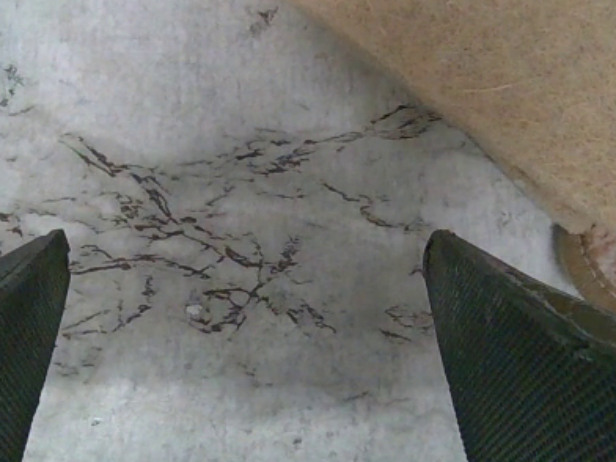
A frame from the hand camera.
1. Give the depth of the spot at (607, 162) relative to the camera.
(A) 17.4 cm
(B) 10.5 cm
(A) 17.4 cm
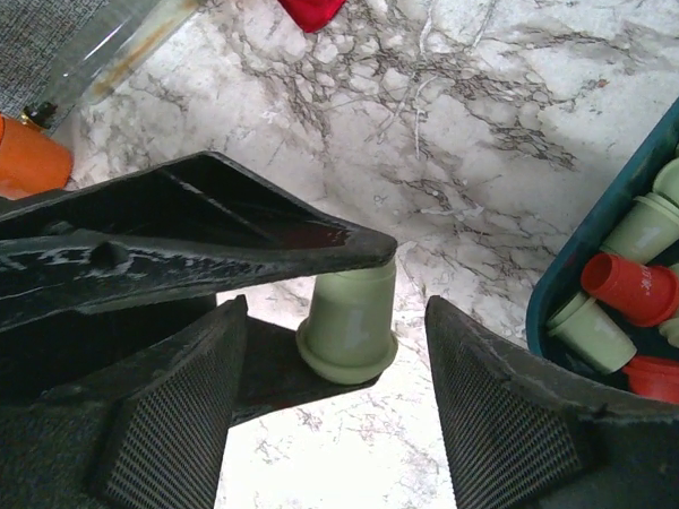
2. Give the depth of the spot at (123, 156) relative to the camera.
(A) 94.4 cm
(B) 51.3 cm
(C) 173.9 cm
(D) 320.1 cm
(B) 51.3 cm
